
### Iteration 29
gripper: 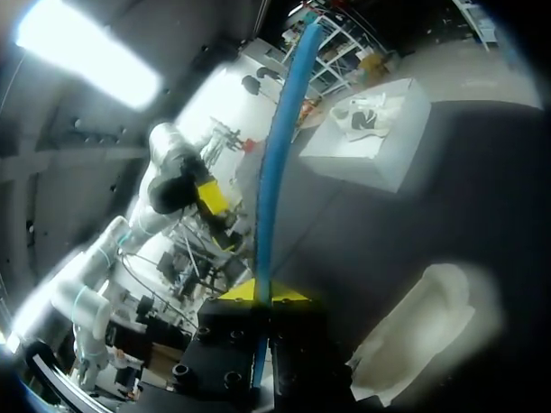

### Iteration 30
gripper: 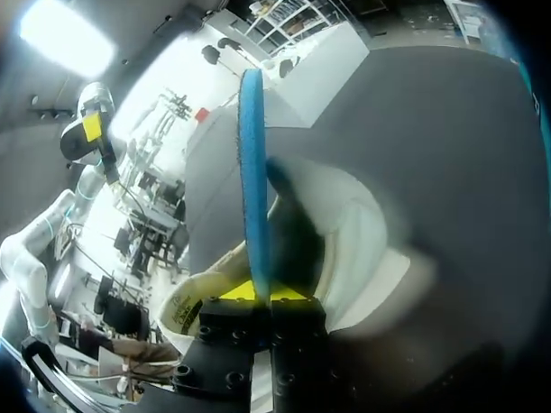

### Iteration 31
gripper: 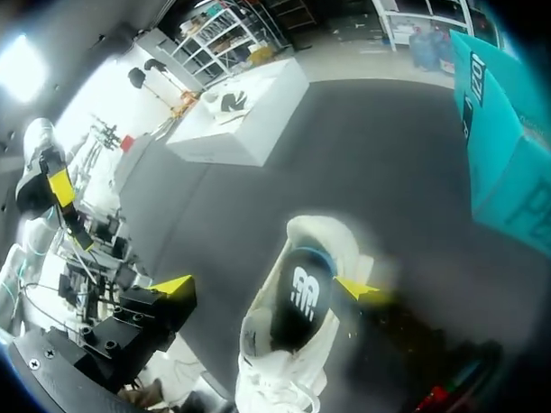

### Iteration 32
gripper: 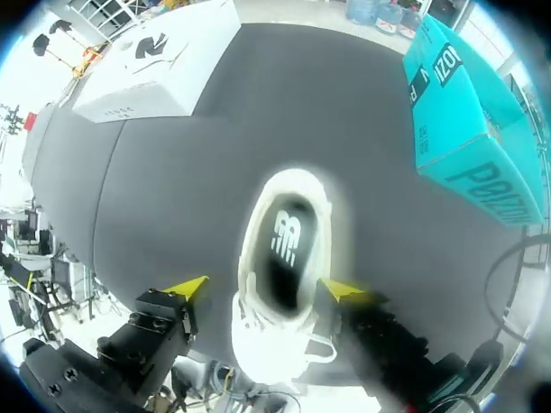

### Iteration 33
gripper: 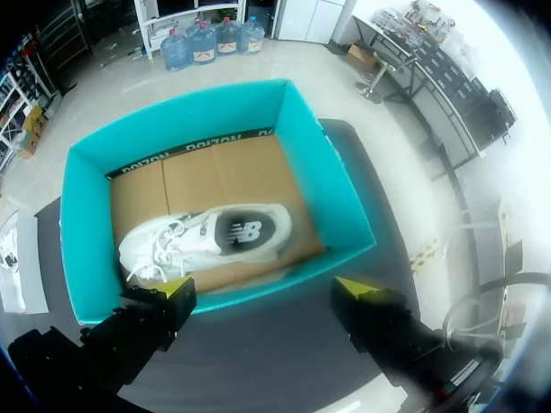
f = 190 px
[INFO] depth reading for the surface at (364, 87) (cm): 177.1
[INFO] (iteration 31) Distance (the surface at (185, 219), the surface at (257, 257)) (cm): 25.6
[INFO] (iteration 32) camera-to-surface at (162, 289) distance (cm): 25.4
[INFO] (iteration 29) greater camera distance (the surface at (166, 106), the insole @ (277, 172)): surface at (166, 106)
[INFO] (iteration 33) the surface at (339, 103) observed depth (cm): 162.2
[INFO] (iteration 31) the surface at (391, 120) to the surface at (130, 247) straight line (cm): 251.3
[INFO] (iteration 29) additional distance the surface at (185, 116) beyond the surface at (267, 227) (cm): 372.4
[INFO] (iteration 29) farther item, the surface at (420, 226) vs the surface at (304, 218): surface at (304, 218)
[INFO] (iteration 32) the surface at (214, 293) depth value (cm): 24.7
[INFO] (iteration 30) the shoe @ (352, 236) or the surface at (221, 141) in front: shoe @ (352, 236)
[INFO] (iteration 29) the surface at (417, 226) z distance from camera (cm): 25.8
